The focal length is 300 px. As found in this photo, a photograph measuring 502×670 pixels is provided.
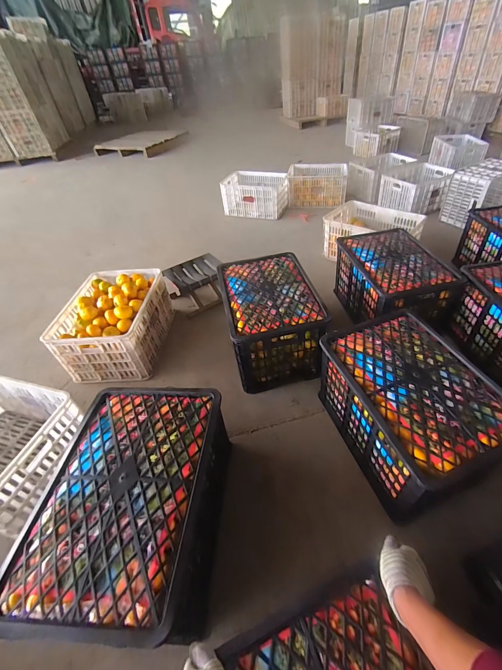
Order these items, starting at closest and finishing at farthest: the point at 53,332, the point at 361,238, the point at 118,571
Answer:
the point at 118,571 < the point at 53,332 < the point at 361,238

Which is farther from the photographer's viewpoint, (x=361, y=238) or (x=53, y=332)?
(x=361, y=238)

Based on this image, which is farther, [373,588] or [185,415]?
[185,415]

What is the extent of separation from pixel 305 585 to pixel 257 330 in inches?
28.50

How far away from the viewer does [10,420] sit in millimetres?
1266

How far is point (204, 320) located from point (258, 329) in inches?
23.81

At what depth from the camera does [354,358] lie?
897 millimetres

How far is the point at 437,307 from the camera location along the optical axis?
1.199 m

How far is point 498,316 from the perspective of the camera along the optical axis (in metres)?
1.034

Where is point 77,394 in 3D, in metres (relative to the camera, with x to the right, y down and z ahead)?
(-0.729, 0.244, 1.367)

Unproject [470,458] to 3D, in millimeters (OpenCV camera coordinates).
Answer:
(495, 274, 657)

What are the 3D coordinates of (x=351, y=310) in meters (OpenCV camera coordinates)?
(0.504, -0.127, 1.460)

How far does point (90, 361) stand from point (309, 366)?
0.877m

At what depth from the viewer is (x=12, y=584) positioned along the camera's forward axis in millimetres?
629

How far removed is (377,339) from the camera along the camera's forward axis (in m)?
0.934

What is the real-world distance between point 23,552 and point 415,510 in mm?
933

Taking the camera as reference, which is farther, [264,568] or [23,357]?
[23,357]

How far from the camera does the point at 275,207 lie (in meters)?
2.322

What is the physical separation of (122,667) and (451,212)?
277.1 cm

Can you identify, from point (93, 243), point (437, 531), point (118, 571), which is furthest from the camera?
point (93, 243)

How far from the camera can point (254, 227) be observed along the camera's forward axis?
2.331 m

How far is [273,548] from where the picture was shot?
0.898 meters

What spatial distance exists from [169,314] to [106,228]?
132.0 cm
